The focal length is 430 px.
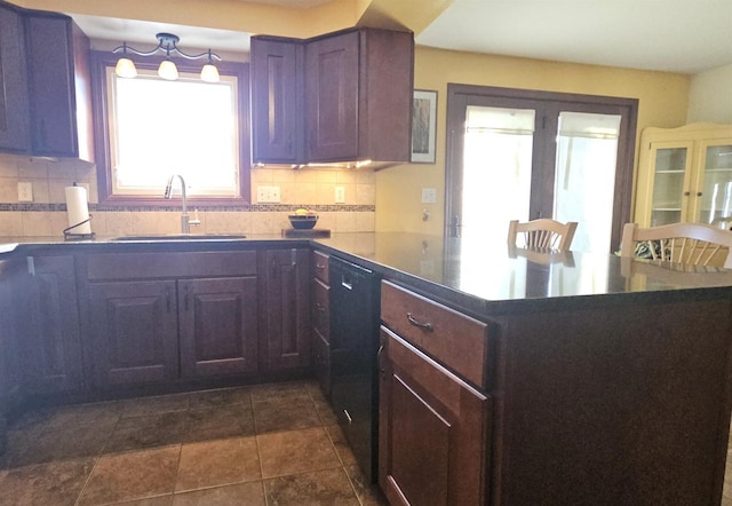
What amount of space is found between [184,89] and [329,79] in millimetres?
970

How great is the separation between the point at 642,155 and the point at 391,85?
2.51 metres

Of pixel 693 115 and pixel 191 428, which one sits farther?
pixel 693 115

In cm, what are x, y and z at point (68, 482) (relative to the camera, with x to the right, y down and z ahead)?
(-111, 86, 162)

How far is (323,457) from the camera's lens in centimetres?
179

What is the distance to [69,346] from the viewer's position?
220 cm

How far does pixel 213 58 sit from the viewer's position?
9.09 feet

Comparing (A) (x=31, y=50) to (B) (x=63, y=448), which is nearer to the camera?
(B) (x=63, y=448)

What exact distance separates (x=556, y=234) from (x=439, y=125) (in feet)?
4.73

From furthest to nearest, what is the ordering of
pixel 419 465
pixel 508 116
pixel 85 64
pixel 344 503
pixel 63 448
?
pixel 508 116 > pixel 85 64 > pixel 63 448 > pixel 344 503 > pixel 419 465

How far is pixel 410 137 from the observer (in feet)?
8.61

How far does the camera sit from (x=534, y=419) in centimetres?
86

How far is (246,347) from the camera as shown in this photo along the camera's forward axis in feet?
7.97

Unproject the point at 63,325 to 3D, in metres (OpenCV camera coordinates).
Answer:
(-1.53, 0.37, 2.19)

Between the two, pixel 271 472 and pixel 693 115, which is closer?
pixel 271 472

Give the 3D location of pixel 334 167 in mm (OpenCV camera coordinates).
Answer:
(-219, -594, 3021)

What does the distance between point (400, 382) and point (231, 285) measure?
1415mm

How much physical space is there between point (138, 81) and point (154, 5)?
54 cm

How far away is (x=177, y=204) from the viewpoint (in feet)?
9.19

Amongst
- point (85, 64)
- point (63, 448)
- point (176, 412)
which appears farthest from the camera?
point (85, 64)

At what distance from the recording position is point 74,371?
221 cm

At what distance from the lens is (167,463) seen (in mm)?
1747

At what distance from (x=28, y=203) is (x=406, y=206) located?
2.41 metres
